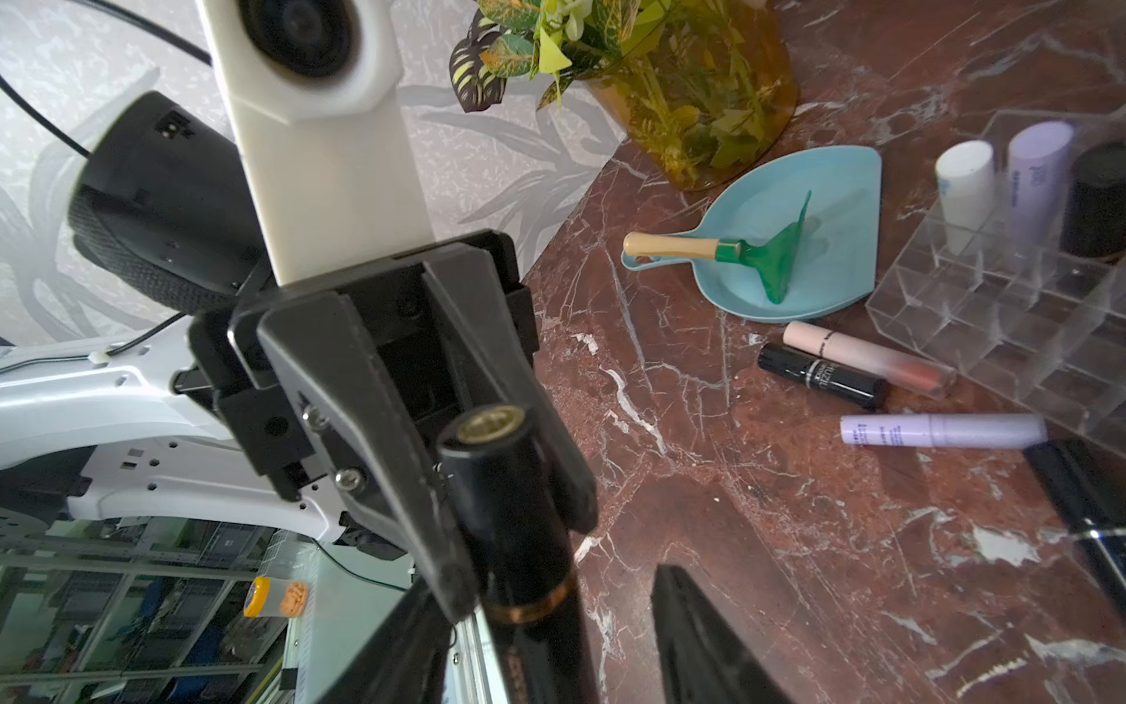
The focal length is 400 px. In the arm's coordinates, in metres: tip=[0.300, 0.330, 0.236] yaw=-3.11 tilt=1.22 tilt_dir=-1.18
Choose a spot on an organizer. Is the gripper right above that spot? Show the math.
Organizer: pixel (959, 314)
Going straight down, the gripper lands at: (826, 623)
Offset right in the picture ≈ 0.122 m
Offset up in the picture ≈ 0.140 m
Picture right, in the arm's axes = (cos(yaw), sin(yaw)) = (cos(-3.11), sin(-3.11)) = (-1.000, -0.032)
Picture up, in the arm's axes = (-sin(yaw), cos(yaw)) = (0.032, -1.000)
Move = offset right · picture right + offset up · picture up = 0.122 · (-1.000, -0.032) + 0.140 · (0.032, -1.000) = (-0.118, -0.144) m
Goal = tip + move = (0.300, 0.330) + (-0.118, -0.144) = (0.182, 0.186) m
Length of the move = √((-0.118)² + (-0.144)²) = 0.186 m
Lined up (within 0.02 m)? 0.186 ≥ 0.02, so no
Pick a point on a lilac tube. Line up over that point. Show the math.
Lilac tube: pixel (994, 431)
Going straight down, the gripper lands at: (826, 623)
Offset right in the picture ≈ 0.107 m
Offset up in the picture ≈ 0.074 m
Picture right, in the arm's axes = (cos(yaw), sin(yaw)) = (cos(-3.11), sin(-3.11)) = (-1.000, -0.032)
Picture up, in the arm's axes = (-sin(yaw), cos(yaw)) = (0.032, -1.000)
Move = offset right · picture right + offset up · picture up = 0.107 · (-1.000, -0.032) + 0.074 · (0.032, -1.000) = (-0.105, -0.077) m
Goal = tip + move = (0.300, 0.330) + (-0.105, -0.077) = (0.195, 0.253) m
Length of the move = √((-0.105)² + (-0.077)²) = 0.130 m
Lined up before moving (within 0.02 m)? 0.130 ≥ 0.02, so no
